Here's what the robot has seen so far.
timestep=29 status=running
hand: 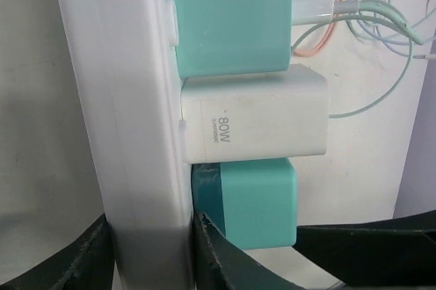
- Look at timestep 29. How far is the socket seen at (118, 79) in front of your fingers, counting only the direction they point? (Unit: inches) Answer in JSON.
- {"answer_in": 0.4}
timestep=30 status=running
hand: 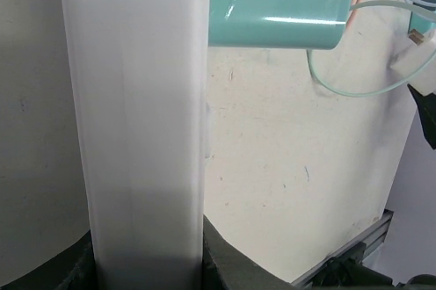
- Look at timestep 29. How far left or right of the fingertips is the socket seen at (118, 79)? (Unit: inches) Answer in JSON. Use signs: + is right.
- {"right_in": -0.4}
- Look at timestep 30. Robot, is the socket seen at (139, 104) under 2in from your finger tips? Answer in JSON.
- {"answer": false}
